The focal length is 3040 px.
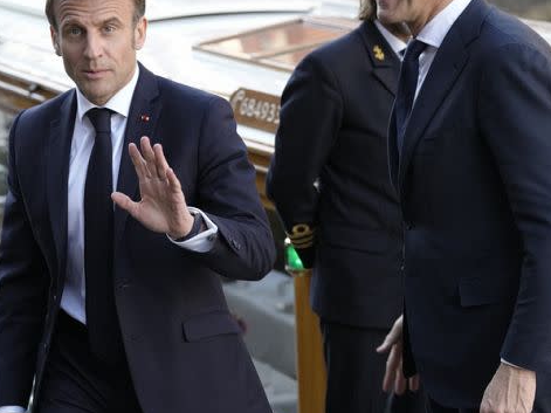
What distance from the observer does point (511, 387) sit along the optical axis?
526cm

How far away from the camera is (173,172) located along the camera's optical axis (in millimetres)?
5510

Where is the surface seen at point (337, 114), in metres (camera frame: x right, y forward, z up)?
(0.15, 7.22, 0.22)

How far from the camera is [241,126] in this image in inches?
342

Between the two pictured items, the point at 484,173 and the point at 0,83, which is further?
the point at 0,83

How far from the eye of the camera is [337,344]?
7.47m

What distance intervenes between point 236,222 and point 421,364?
1.50 feet

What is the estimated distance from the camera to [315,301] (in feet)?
24.6

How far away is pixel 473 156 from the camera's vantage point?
5.45 m

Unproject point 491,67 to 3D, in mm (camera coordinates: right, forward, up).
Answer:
(381, 5348, 245)

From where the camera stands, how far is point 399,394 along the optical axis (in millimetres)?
6883

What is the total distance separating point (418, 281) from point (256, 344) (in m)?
4.86

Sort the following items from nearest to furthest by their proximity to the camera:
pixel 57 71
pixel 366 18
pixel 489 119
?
pixel 489 119, pixel 366 18, pixel 57 71

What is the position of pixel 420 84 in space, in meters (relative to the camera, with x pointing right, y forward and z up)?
(0.27, 5.64, 0.23)

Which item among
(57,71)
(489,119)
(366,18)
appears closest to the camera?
(489,119)

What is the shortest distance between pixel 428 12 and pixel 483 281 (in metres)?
0.50

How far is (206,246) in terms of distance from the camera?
18.1 ft

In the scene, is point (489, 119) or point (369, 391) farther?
point (369, 391)

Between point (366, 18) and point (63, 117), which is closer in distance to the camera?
point (63, 117)

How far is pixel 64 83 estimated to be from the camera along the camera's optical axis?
1016 centimetres

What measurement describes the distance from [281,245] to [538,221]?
4078 millimetres

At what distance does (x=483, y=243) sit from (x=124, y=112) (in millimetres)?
841

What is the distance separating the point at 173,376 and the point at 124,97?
555 millimetres
